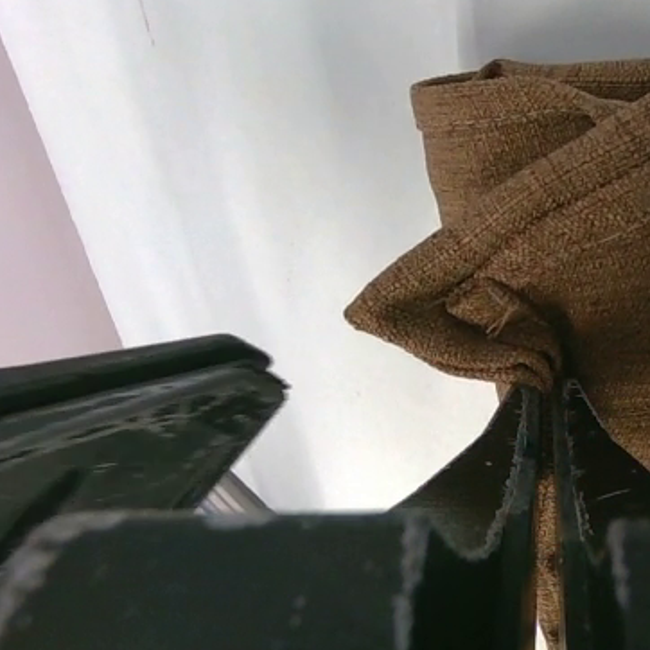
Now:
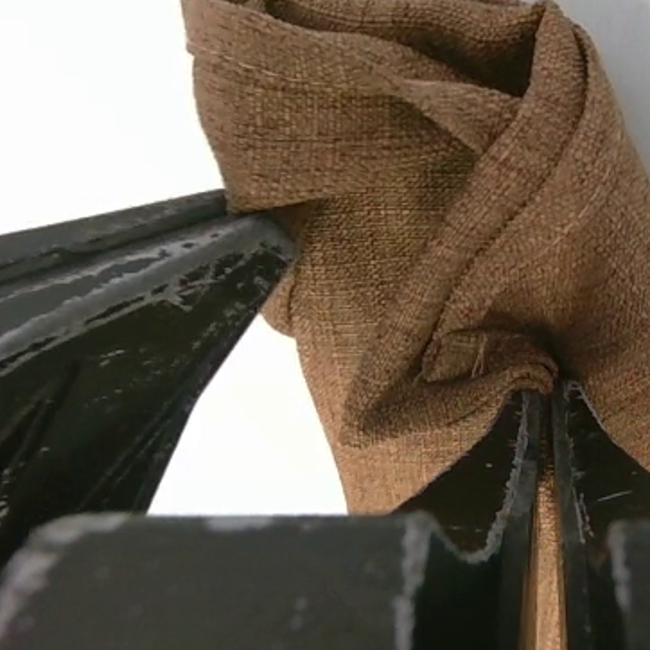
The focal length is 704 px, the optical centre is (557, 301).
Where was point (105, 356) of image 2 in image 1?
moved
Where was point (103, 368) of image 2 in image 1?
moved
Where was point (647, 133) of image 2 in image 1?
out of view
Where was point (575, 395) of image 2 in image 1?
on the gripper
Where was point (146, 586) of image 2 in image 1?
on the gripper
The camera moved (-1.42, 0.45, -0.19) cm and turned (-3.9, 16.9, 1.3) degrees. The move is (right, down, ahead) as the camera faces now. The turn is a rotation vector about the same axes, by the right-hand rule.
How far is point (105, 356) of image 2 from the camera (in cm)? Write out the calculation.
Same point in image 1: it moved, so can't triangulate
Depth by eye ≈ 9.5 cm
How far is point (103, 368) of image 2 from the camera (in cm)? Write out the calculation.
Same point in image 1: it moved, so can't triangulate
Depth by eye ≈ 9.6 cm
